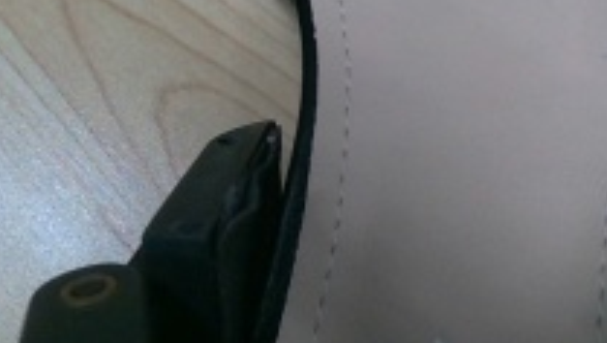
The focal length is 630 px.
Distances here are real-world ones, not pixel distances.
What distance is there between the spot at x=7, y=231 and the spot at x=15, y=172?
0.4 in
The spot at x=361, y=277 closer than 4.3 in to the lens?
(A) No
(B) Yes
B
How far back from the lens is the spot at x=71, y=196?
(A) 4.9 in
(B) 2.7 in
A
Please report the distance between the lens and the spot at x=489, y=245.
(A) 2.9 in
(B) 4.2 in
A
